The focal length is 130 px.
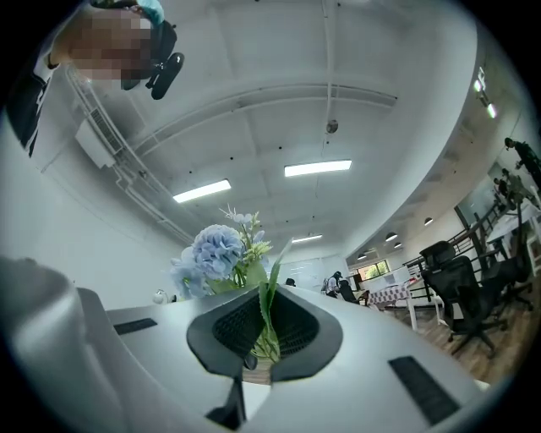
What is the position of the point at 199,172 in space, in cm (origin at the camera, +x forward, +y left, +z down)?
(265.7, 165.0, -109.7)

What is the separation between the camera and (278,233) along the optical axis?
5.618 meters

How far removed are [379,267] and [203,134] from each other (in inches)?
329.04

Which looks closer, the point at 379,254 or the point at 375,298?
the point at 375,298

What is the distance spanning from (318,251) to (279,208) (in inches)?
109.58

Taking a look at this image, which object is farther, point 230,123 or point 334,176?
point 334,176

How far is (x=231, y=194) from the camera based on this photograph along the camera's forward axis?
3.448m

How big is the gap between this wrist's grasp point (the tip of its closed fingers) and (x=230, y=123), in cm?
260.2

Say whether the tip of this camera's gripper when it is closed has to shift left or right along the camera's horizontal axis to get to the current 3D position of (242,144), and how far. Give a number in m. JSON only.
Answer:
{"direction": "left", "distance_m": 0.556}

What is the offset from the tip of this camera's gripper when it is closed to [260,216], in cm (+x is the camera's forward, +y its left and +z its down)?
(438.5, 34.1, -12.5)

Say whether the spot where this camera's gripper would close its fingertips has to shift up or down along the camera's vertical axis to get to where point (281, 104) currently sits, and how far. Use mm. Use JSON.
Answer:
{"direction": "up", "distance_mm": 1988}

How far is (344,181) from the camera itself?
3325mm

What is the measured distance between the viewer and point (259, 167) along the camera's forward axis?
2.824 m

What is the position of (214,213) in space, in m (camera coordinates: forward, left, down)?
(4.030, 1.872, -0.181)

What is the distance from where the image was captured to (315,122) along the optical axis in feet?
6.566

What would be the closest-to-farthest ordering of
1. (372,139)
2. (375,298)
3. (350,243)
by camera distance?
1. (375,298)
2. (372,139)
3. (350,243)

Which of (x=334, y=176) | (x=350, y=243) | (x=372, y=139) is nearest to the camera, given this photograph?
(x=372, y=139)

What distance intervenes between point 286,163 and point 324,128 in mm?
1117

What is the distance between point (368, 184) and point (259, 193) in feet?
10.202

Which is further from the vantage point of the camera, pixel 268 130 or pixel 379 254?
pixel 379 254

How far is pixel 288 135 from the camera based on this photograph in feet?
7.320

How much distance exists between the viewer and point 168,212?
300.2 centimetres

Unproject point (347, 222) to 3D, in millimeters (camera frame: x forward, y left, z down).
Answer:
(4486, -2988, 149)

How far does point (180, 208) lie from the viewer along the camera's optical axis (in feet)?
11.234

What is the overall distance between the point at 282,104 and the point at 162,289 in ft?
15.862

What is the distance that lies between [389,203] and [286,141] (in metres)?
2.760

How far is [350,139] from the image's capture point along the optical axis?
7.409ft
